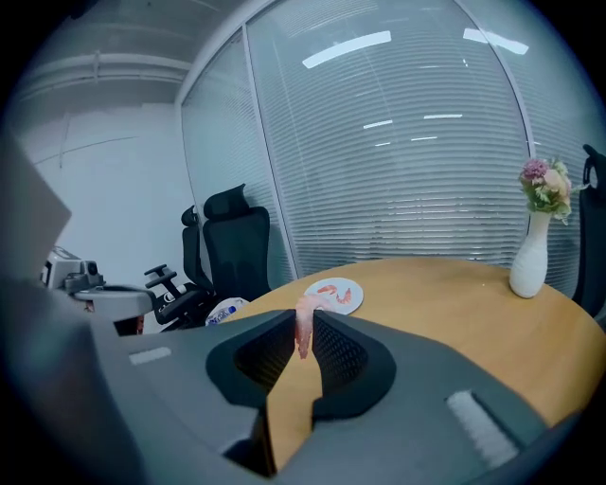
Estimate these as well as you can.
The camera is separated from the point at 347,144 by 0.449 m.
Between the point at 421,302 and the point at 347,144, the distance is 0.537 m.
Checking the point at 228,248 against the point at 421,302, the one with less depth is the point at 421,302.
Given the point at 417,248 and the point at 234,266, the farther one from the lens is the point at 234,266.
